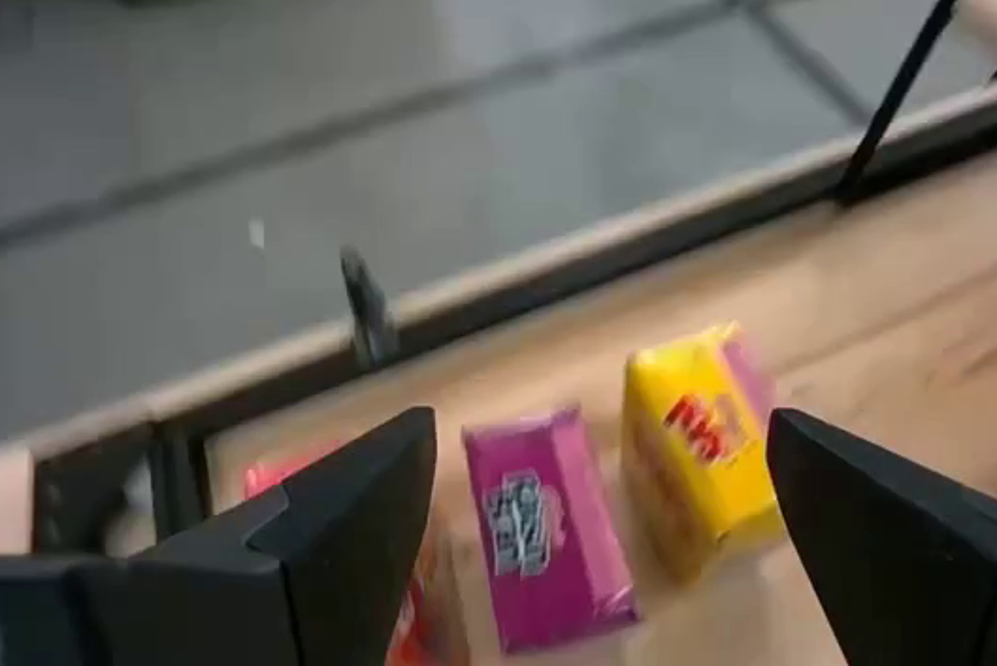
- By how much, and which way, is the pink box at (549, 525) off to the side of the gripper in cm?
- Should be 1.2cm left.
- Distance from the jaw tips to the pink box at (549, 525) along the approach axis in cm?
- About 5.6cm, forward only.
